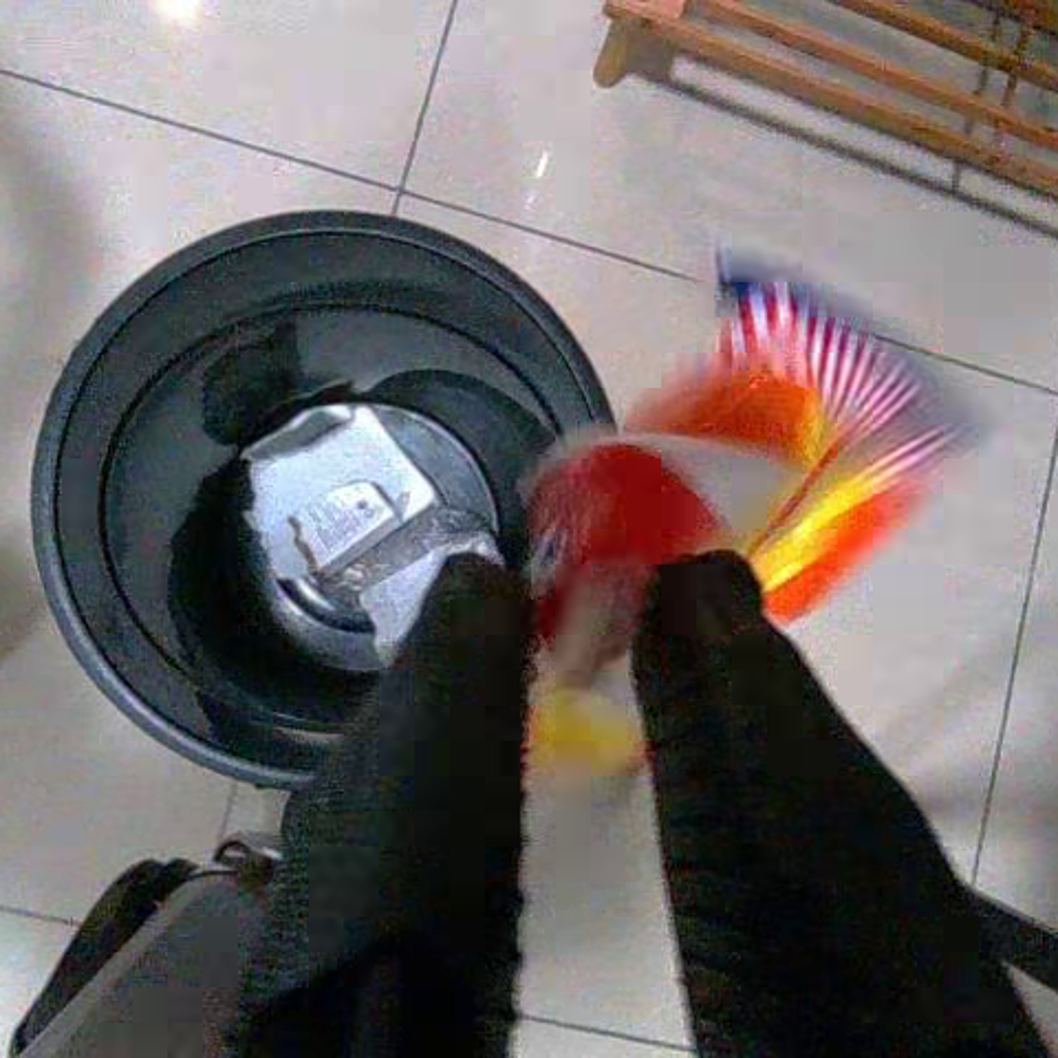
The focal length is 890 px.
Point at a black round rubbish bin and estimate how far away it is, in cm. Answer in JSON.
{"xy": [322, 397], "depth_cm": 59.2}
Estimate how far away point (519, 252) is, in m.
0.65
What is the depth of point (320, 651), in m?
0.58
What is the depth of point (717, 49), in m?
0.63
